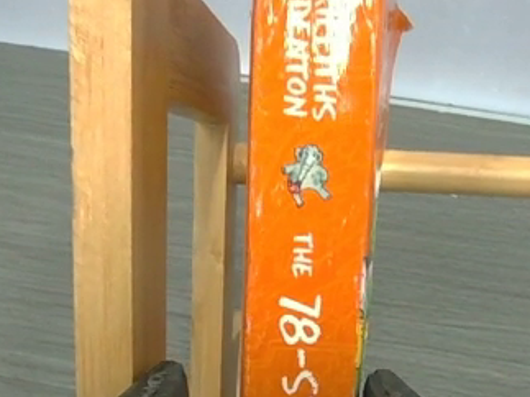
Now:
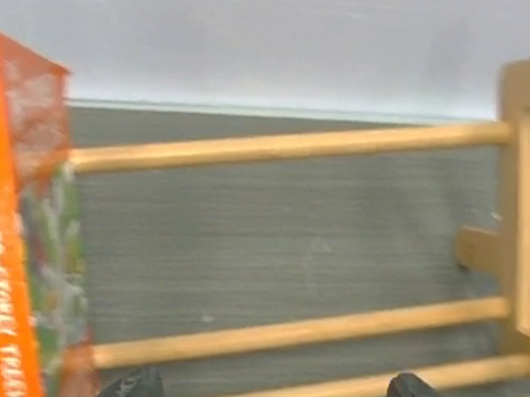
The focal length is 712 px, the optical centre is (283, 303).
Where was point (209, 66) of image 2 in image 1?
out of view
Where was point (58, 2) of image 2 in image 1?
out of view
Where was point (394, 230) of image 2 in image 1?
out of view
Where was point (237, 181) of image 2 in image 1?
out of view
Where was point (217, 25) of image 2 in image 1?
out of view
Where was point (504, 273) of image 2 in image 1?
out of view
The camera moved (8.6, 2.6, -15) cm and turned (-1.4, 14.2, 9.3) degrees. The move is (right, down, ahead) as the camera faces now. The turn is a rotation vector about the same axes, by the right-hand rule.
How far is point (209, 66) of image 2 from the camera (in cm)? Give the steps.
In image 1: out of view, so can't triangulate
Depth ≈ 60.9 cm
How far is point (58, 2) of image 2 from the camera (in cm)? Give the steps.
In image 1: out of view, so can't triangulate
Depth ≈ 55.0 cm
